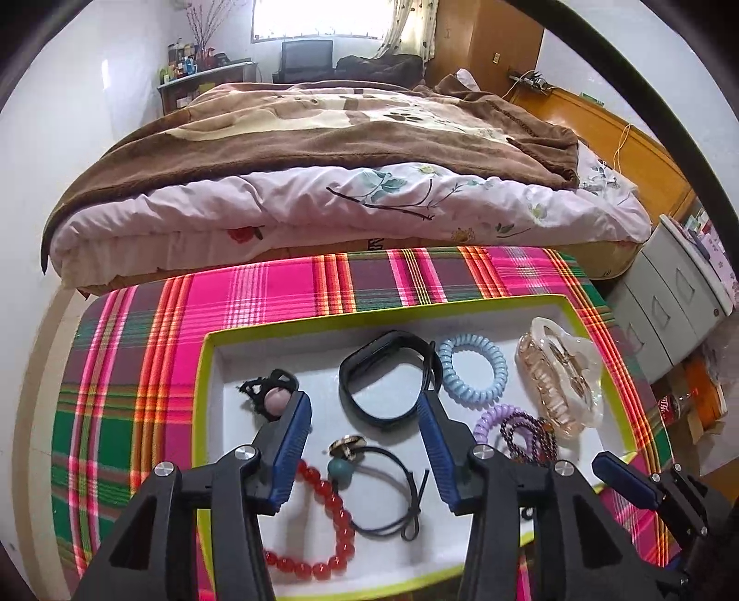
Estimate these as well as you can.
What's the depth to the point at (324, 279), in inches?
The z-distance from the camera to the point at (324, 279) is 9.2 in.
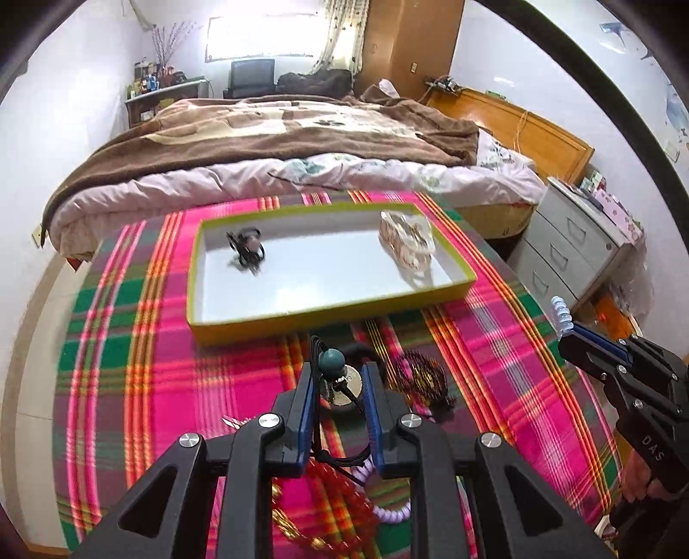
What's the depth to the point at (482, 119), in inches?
The z-distance from the camera to the point at (482, 119) is 50.8 in.
